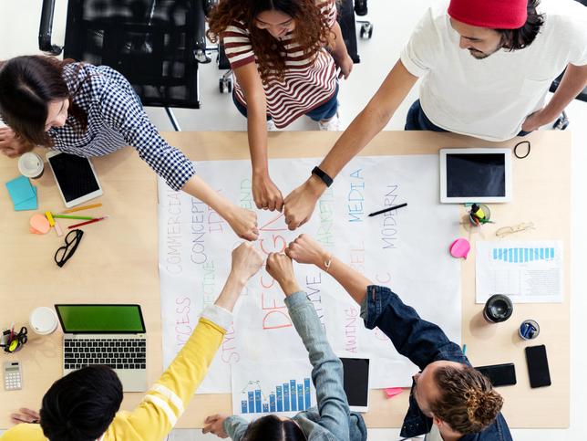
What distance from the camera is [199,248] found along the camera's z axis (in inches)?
65.7

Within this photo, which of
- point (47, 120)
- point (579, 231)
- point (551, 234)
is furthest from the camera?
point (579, 231)

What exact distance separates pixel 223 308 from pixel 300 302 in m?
0.21

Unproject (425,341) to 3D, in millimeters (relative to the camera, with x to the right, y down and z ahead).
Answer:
(359, 328, 1370)

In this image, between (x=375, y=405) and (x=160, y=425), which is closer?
(x=160, y=425)

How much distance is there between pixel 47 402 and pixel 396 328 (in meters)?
0.88

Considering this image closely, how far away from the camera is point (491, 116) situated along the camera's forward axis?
1.50 metres

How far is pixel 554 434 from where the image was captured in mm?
2186

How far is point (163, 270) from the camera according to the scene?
167 centimetres

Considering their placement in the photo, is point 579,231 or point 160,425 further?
point 579,231

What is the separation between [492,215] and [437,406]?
0.66 meters

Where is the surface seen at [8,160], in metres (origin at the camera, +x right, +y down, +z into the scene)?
(-0.94, -0.20, 1.66)

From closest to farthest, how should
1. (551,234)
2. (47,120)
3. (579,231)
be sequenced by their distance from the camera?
(47,120)
(551,234)
(579,231)

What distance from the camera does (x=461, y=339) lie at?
1.65 m

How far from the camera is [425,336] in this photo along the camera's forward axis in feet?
4.48

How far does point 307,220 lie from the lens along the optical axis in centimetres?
162

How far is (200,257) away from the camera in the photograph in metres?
1.67

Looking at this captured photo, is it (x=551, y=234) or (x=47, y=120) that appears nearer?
(x=47, y=120)

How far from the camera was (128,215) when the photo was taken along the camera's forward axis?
167 cm

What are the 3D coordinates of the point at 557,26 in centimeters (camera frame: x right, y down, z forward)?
(61, -45, 116)

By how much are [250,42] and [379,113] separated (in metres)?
0.41

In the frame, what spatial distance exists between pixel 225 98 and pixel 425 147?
109 cm

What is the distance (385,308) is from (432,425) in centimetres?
40
